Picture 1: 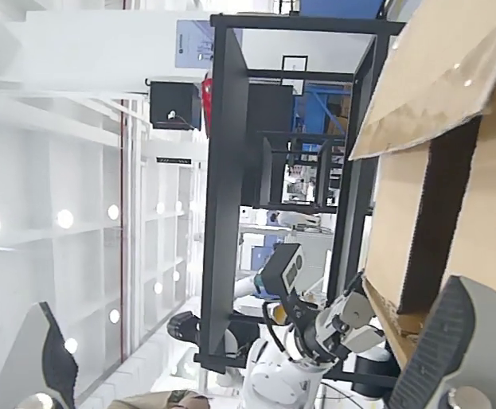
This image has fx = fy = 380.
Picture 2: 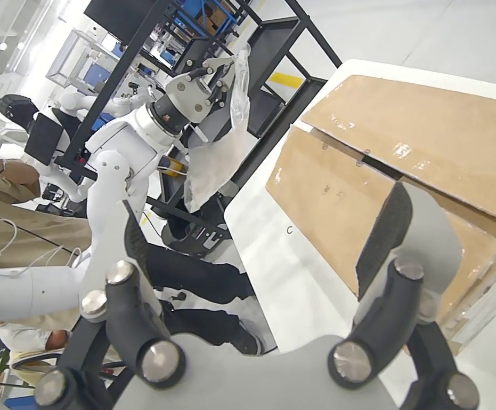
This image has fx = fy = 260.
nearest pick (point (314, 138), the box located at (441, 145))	The box located at (441, 145).
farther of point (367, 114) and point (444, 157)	Point (367, 114).
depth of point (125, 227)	98 mm.
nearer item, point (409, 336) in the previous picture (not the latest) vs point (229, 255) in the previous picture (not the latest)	Point (409, 336) in the previous picture (not the latest).
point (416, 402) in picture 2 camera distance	64 mm.
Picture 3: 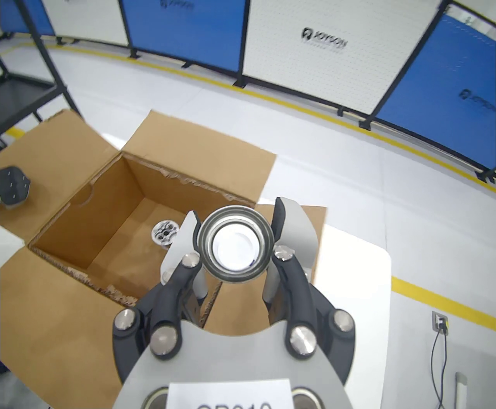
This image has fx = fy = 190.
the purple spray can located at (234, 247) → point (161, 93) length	2304 mm.
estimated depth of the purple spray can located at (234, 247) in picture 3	97 mm.
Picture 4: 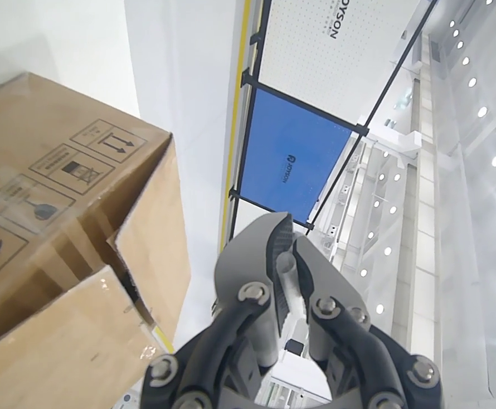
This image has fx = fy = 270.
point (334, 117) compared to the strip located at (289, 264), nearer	The strip located at (289, 264).
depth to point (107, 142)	241 mm.
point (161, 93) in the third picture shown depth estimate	1870 mm.
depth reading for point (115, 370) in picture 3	194 mm.
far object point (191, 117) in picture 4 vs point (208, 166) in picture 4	Point (208, 166) in picture 4.
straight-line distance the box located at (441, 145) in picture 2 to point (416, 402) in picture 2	246 mm.
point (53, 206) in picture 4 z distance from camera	195 mm.
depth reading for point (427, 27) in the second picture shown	1141 mm.
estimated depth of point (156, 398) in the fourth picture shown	66 mm.
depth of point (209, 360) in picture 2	64 mm.
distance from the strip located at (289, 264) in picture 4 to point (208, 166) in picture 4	2438 mm.
